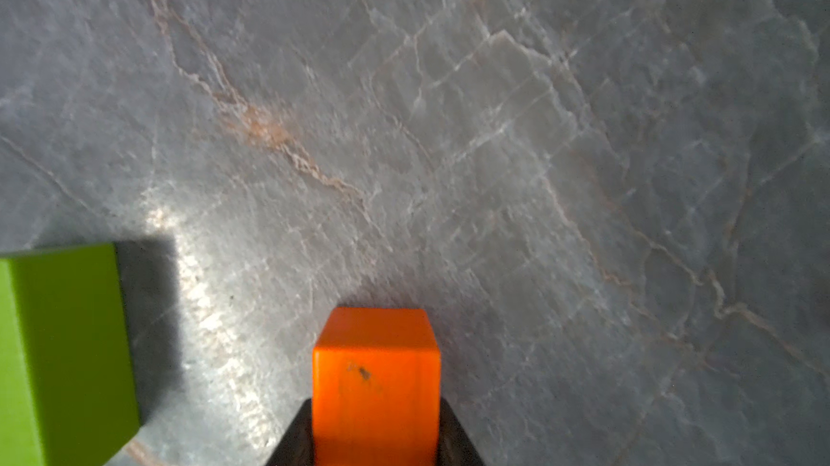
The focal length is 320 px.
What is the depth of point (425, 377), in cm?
7.4
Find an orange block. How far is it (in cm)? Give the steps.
Position in the image: (373, 370)
Edge pixels: (311, 419), (440, 421)
Apparent size = sqrt((440 - 311)^2 + (421 - 419)^2) = 129 px
Actual size ≈ 3.0 cm
Depth = focal length * actual size / apparent size = 320 * 3.0 / 129 = 7.4 cm
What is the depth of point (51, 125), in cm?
10.2
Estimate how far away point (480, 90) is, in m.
0.098
